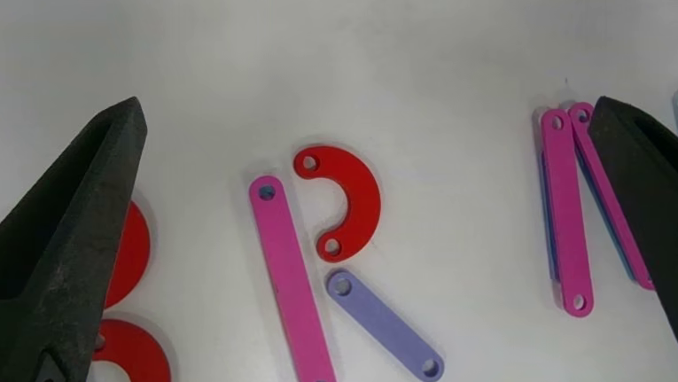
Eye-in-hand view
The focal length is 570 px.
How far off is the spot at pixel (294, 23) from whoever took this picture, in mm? about 344 mm
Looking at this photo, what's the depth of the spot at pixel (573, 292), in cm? about 36 cm
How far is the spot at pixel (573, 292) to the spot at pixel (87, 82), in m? about 0.32 m
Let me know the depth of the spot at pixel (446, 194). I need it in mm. about 358 mm
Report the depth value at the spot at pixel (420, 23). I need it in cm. about 36 cm
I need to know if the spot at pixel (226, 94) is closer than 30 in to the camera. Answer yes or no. yes
